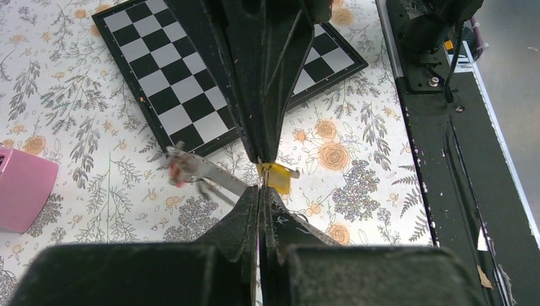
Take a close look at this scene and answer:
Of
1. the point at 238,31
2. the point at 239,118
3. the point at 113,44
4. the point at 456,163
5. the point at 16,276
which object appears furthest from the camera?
the point at 113,44

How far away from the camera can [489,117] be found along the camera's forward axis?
1.391 ft

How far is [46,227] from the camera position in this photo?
1.171 feet

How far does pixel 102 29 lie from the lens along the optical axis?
1.508ft

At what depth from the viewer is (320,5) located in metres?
0.149

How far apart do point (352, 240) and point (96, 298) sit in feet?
1.178

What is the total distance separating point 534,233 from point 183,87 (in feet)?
1.609

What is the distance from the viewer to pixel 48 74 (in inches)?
17.68

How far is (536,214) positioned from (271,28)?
0.428 metres

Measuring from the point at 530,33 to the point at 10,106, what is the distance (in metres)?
0.829

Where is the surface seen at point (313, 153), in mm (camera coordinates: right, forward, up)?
(60, 402, 0)

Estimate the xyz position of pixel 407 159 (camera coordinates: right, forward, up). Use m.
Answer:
(0.187, 0.399, -0.009)

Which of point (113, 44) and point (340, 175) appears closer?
point (340, 175)

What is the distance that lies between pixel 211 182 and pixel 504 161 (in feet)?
1.298

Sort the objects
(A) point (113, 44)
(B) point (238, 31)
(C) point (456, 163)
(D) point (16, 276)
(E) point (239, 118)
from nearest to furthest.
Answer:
(B) point (238, 31) < (E) point (239, 118) < (D) point (16, 276) < (C) point (456, 163) < (A) point (113, 44)

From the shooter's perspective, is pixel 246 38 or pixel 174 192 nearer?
pixel 246 38

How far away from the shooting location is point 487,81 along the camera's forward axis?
0.450 meters

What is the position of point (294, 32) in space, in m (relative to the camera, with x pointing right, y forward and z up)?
(0.013, 0.158, 0.065)

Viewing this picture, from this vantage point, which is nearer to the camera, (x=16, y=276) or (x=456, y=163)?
(x=16, y=276)

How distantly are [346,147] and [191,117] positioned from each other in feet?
0.704

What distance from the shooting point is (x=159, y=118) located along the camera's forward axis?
39.6 centimetres

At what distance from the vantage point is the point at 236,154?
1.310 feet

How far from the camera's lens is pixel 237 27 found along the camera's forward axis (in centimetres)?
11.6
